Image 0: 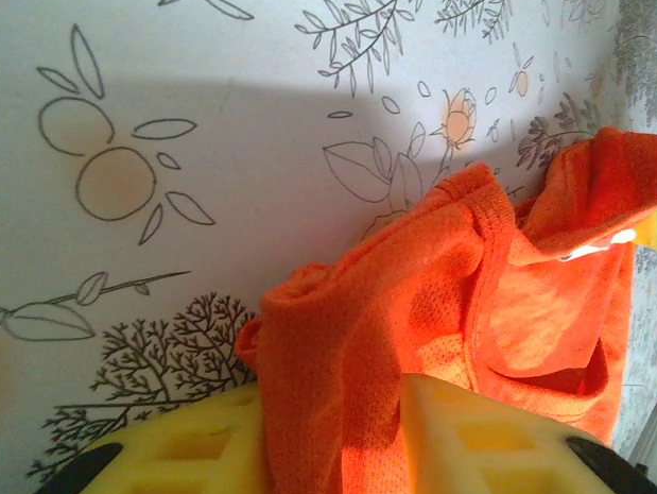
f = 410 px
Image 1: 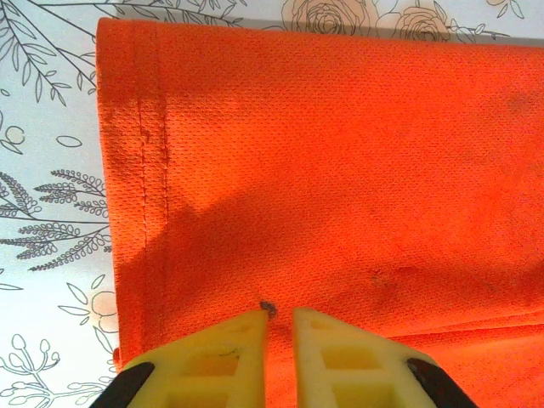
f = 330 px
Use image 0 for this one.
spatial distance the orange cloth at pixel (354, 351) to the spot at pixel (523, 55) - 13.8 centimeters
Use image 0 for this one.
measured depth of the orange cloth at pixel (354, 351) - 8.3 centimeters
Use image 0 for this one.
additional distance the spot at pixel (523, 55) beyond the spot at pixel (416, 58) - 4.2 centimeters
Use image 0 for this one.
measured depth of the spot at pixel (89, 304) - 6.8 centimeters
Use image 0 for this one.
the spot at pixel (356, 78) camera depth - 10.0 centimeters
